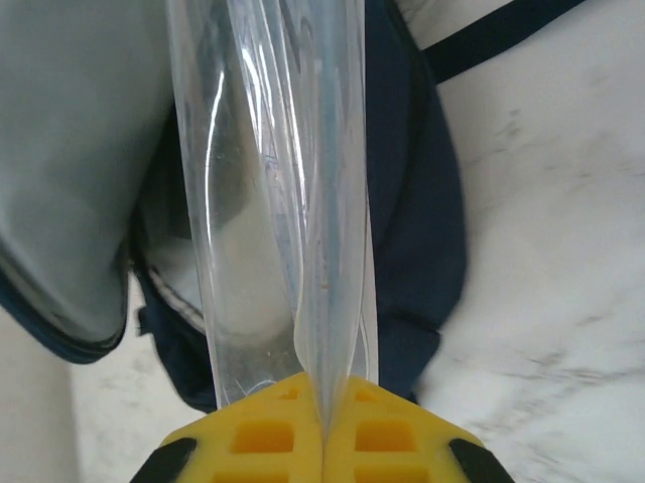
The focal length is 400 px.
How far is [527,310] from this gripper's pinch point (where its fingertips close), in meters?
0.148

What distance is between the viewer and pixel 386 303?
224 mm

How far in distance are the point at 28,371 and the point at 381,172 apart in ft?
2.763

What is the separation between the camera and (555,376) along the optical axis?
0.189 metres

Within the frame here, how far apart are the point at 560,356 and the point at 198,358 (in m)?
0.242

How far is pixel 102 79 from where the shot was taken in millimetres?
193

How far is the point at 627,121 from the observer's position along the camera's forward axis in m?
0.174

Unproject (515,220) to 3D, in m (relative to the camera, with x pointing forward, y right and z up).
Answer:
(0.205, 0.100, 0.012)

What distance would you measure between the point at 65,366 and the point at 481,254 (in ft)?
2.814

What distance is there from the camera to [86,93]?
19.1 centimetres

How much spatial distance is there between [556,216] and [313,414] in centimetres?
17.2

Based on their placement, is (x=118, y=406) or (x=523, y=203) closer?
(x=523, y=203)

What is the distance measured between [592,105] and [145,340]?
0.520 metres

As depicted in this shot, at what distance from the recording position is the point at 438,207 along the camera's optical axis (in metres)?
0.212

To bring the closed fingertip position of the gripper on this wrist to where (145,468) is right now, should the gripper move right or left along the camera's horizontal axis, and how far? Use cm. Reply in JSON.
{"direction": "left", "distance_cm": 2.6}

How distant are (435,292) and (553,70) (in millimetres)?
126

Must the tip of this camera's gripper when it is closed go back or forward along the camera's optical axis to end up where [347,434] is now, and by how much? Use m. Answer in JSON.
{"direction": "back", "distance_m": 0.027}

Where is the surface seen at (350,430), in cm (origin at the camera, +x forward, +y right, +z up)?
(6.8, 0.5, -3.2)

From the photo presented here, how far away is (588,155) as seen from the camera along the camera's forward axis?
0.601 feet

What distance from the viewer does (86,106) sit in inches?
7.62

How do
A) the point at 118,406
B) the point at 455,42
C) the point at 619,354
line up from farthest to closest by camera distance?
the point at 118,406
the point at 455,42
the point at 619,354

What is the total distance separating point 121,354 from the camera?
0.569m

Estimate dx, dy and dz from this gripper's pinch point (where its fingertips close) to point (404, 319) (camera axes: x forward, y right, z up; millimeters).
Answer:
(132, 46, -7)

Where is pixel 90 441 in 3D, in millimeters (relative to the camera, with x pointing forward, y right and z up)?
(655, -387, -328)

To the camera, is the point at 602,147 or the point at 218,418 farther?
the point at 602,147

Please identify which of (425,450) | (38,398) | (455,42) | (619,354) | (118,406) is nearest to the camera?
(425,450)

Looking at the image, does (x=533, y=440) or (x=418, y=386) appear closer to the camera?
(x=533, y=440)
